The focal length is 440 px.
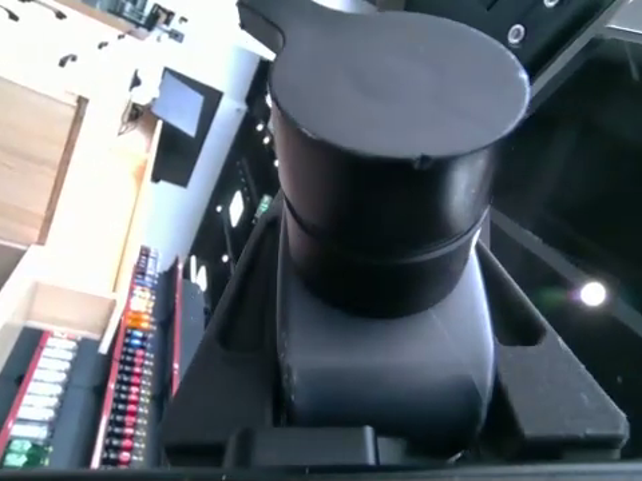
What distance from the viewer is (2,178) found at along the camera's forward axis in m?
0.787

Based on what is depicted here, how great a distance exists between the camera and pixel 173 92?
238.7 cm

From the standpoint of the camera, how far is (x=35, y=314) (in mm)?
922

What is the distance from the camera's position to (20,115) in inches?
29.66

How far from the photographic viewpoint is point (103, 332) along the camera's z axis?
0.979 metres

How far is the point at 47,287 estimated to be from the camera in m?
0.905
